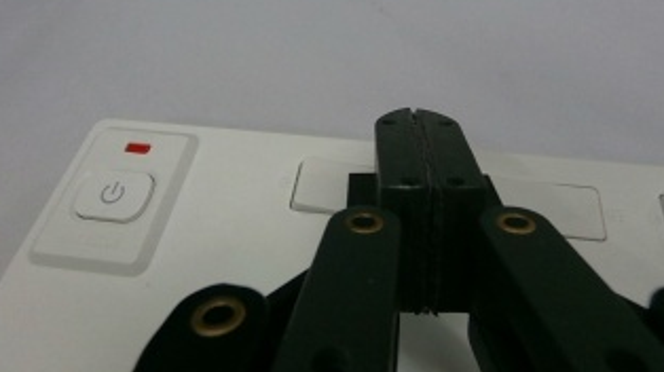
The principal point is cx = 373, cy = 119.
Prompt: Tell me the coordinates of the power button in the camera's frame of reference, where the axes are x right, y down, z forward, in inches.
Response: (-2.5, 0.7, 4.4)

